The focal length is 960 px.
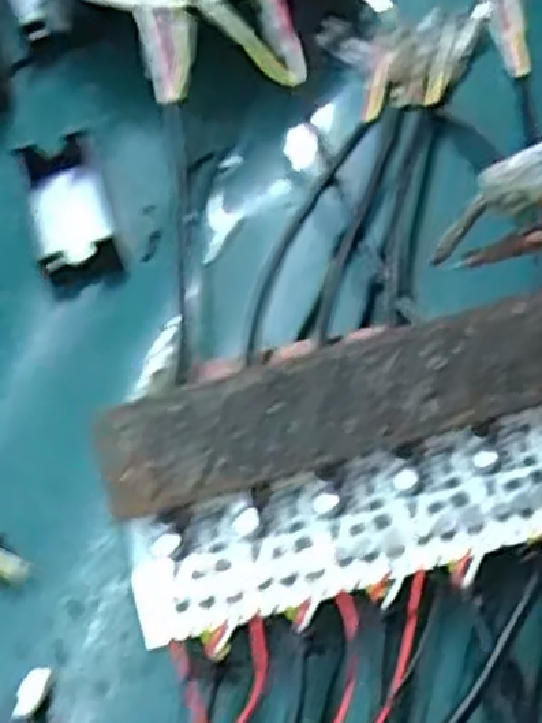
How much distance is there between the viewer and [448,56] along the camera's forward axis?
0.366 metres

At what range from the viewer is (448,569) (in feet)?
0.869

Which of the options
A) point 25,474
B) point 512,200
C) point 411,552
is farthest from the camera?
point 25,474

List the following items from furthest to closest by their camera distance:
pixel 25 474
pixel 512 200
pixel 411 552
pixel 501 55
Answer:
pixel 501 55 > pixel 25 474 > pixel 411 552 > pixel 512 200

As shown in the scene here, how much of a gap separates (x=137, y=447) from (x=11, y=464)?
73 millimetres

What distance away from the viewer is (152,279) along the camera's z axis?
0.348 m

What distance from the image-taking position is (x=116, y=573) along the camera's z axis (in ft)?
0.965

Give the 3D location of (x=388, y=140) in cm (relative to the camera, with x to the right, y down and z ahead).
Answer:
(4.2, -7.8, 35.3)

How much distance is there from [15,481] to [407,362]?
0.135 meters

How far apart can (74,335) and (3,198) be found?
0.224 ft

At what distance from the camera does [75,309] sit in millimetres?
347

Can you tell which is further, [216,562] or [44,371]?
[44,371]

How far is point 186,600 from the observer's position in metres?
0.267

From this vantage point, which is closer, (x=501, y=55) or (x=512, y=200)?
(x=512, y=200)

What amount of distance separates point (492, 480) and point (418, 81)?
0.160 metres

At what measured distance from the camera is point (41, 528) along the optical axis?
303 millimetres

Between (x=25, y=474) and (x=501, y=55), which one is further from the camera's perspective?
(x=501, y=55)

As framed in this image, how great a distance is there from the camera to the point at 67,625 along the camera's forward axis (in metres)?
0.289

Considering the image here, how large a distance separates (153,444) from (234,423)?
2.3 centimetres

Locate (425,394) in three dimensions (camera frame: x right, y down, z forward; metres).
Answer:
(0.043, 0.010, 0.267)

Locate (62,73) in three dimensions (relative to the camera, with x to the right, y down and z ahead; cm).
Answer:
(-8.3, -11.3, 40.0)

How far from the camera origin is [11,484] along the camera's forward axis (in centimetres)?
31.2

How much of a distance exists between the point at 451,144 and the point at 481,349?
0.378ft
